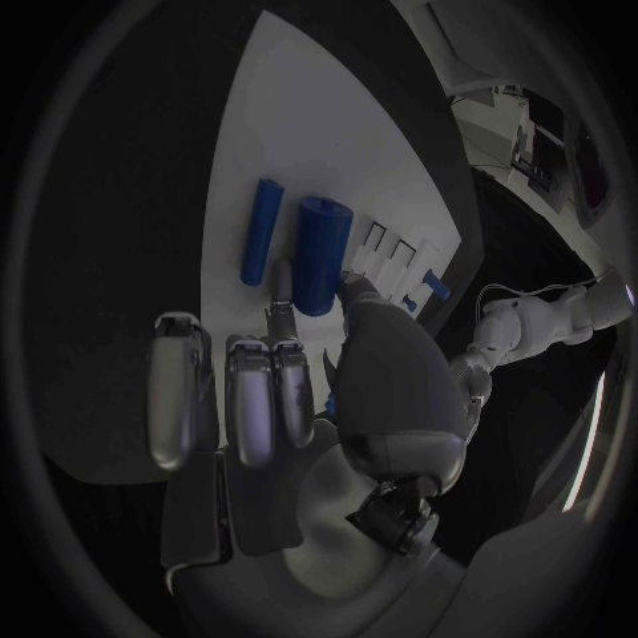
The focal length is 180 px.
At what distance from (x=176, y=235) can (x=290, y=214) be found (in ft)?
0.230

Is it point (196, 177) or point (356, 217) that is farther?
point (356, 217)

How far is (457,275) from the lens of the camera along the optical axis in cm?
37.3

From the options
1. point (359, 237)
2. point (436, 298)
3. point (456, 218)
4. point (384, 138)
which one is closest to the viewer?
point (384, 138)

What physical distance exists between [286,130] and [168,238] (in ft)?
0.265

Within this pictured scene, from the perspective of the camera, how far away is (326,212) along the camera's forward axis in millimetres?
89

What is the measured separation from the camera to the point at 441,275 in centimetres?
29.6

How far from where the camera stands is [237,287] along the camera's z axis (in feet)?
0.377

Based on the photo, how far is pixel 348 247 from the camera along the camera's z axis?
144mm

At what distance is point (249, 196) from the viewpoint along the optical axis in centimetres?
8.6

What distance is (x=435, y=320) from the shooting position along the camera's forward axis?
45.3 centimetres

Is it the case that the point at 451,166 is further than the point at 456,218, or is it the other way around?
the point at 456,218

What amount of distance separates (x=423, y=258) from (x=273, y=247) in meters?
0.199

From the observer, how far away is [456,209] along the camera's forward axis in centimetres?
20.3

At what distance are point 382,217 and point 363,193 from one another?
3.3cm

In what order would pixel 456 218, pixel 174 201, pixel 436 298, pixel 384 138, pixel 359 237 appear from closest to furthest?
pixel 174 201, pixel 384 138, pixel 359 237, pixel 456 218, pixel 436 298

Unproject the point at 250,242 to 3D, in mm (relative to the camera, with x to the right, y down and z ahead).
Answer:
(-35, -34, 92)

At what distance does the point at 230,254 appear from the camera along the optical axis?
0.099m

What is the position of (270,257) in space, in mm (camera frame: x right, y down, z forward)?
(-29, -33, 115)

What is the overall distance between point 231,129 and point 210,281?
7.2cm

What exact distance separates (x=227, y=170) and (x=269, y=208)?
28 mm

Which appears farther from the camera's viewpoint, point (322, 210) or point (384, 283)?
point (384, 283)

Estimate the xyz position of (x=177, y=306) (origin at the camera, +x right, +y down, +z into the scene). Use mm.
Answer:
(-93, -6, 100)
